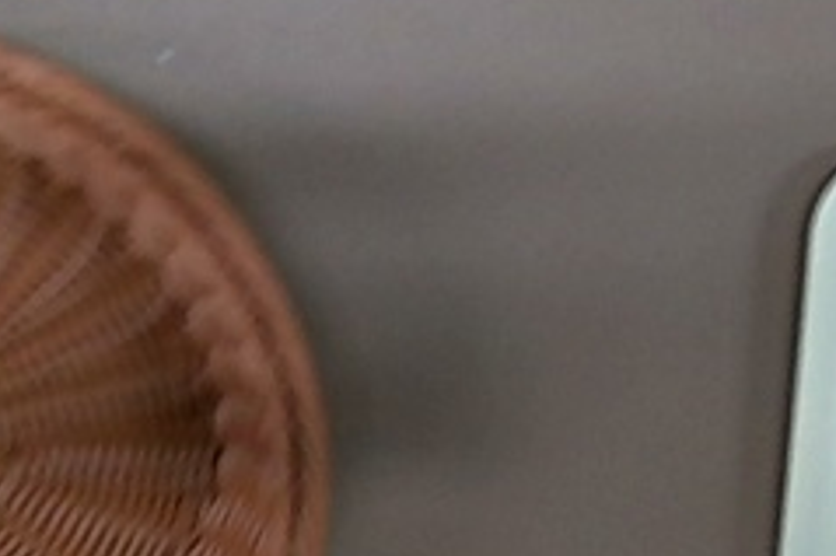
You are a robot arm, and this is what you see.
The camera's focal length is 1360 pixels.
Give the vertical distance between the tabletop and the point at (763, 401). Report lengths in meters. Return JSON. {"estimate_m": 0.000}
